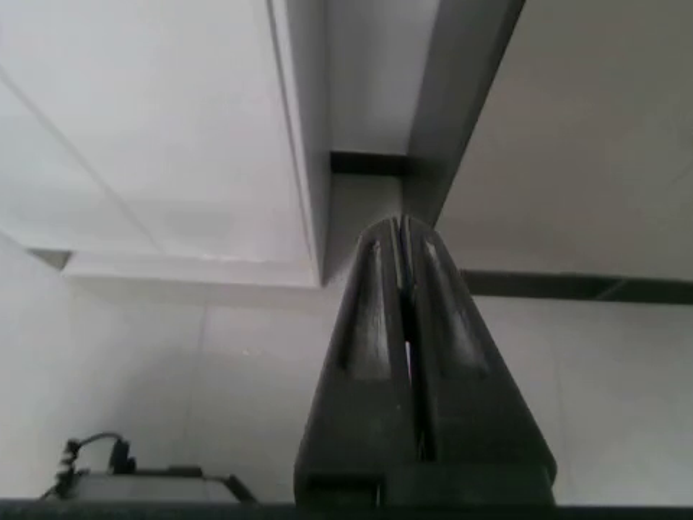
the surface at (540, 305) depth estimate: 111.6cm
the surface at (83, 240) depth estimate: 96.9cm
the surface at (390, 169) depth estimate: 121.3cm
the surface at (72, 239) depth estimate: 96.1cm
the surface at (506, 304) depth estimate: 111.7cm
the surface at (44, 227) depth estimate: 91.6cm
